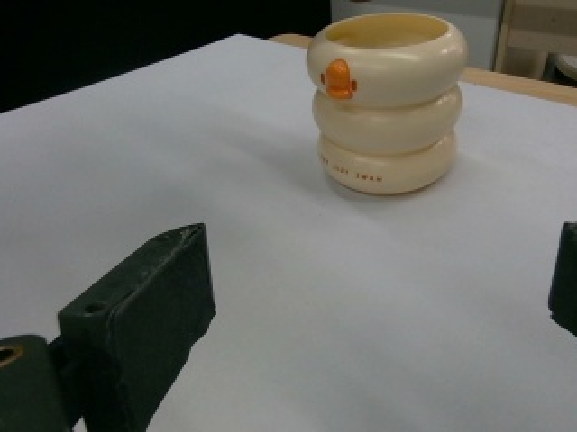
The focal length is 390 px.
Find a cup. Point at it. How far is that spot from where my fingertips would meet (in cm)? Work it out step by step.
Where the fingertips would meet: at (378, 238), depth ≈ 11.2 cm
Cup: at (386, 58), depth ≈ 21.7 cm
Forward = object depth − fingertip depth = 21.7 − 11.2 = 10.5 cm
Right of the fingertips ≈ 1.3 cm
Down from the fingertips ≈ -9.4 cm
Distance = √(forward² + right² + down²) = √(10.5² + 1.3² + (-9.4)²) = 14.2 cm
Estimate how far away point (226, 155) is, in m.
0.336
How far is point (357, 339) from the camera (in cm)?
19.2
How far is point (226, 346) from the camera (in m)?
0.194
